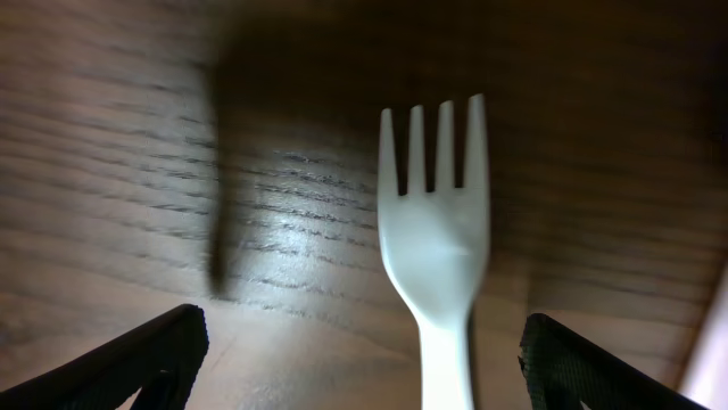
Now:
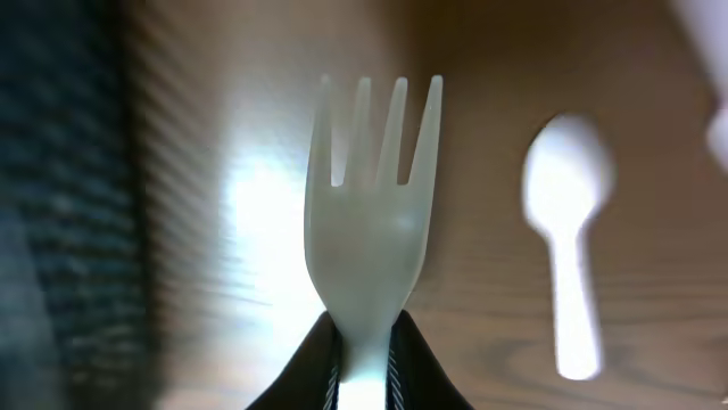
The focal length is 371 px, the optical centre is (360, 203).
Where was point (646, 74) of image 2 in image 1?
out of view
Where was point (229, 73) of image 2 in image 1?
out of view
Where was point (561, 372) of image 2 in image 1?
out of view
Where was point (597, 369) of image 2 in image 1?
out of view
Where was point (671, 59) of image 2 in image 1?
out of view
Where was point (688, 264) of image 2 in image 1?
out of view
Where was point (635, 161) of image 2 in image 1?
out of view
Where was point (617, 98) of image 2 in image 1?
out of view
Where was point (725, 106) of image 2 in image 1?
out of view
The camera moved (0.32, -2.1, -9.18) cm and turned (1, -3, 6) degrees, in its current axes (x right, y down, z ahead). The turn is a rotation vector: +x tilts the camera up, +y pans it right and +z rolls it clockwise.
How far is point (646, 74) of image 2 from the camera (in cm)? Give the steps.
In image 1: out of view, so can't triangulate
Depth by eye ≈ 14.4 cm
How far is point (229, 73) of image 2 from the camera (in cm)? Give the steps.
In image 1: out of view, so can't triangulate
Depth by eye ≈ 14.5 cm
